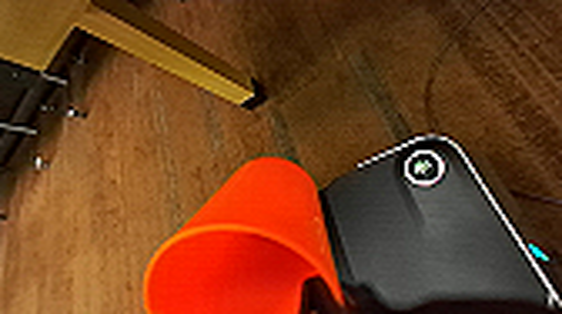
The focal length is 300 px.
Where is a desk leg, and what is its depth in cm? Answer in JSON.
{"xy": [115, 21], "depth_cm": 62.9}
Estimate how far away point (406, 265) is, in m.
0.429
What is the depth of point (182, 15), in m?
1.597
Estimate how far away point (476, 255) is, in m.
0.381
